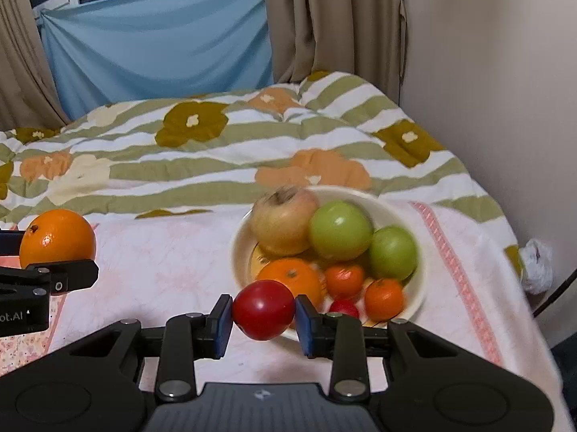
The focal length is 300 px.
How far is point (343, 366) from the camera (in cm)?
6.6
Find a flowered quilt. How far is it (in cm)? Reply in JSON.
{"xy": [155, 157], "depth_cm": 82.0}
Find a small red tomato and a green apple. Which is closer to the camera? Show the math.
Small red tomato: at (264, 307), depth ≈ 12.9 cm
Green apple: at (340, 229), depth ≈ 24.5 cm
Comparison: 12.9 < 24.5
Answer: small red tomato
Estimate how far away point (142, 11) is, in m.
1.035
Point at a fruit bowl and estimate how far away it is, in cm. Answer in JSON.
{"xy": [244, 251], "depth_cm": 30.4}
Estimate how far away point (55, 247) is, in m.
0.148
